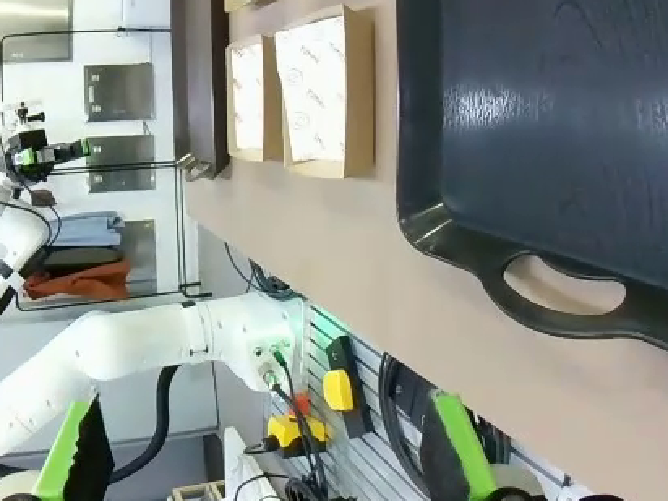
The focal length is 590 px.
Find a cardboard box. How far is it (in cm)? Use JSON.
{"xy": [255, 96], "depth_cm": 68.9}
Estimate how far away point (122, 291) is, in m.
4.446
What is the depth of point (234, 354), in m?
1.028
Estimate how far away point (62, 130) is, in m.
4.194
